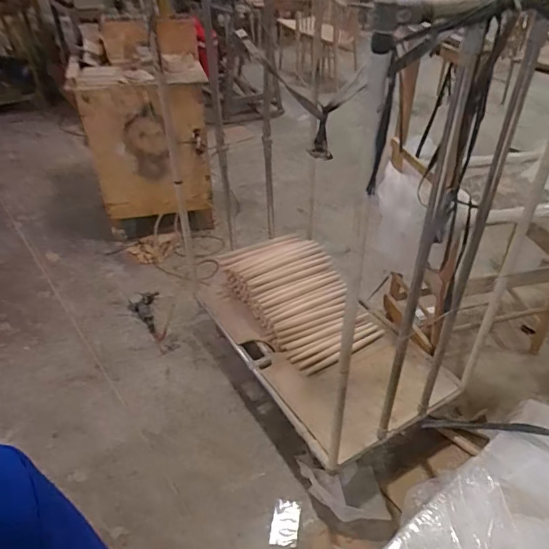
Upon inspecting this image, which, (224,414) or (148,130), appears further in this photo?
(148,130)

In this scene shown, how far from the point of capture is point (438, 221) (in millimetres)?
1003

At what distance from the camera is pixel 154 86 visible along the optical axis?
2156mm

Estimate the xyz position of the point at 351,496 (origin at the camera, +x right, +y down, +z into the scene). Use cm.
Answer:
(23.2, 67.6, 137.4)

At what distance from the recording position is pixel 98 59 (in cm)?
238.9

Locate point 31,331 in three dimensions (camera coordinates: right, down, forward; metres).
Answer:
(-1.041, 0.254, 2.106)

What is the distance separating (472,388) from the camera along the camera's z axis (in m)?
1.824

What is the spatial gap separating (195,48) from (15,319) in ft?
5.190

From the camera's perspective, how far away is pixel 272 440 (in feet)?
5.396

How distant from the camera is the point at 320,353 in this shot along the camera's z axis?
5.605 ft

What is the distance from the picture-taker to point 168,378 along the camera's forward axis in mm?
1886

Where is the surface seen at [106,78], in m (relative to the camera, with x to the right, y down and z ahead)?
(-0.739, -0.864, 2.240)

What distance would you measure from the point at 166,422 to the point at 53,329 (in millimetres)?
734

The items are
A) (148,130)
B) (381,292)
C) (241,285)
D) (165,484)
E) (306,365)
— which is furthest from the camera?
(148,130)

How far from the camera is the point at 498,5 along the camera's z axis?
29.59 inches

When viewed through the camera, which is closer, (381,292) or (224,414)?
(224,414)

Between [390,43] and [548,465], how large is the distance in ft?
2.256

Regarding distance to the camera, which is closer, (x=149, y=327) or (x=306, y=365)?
(x=306, y=365)

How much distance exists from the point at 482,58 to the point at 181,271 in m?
1.754

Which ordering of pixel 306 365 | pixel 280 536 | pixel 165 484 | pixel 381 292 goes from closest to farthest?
pixel 280 536 → pixel 165 484 → pixel 306 365 → pixel 381 292

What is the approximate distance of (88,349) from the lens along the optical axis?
6.519 ft

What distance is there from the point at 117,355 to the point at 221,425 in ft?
1.905

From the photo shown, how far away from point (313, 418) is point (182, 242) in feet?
4.573
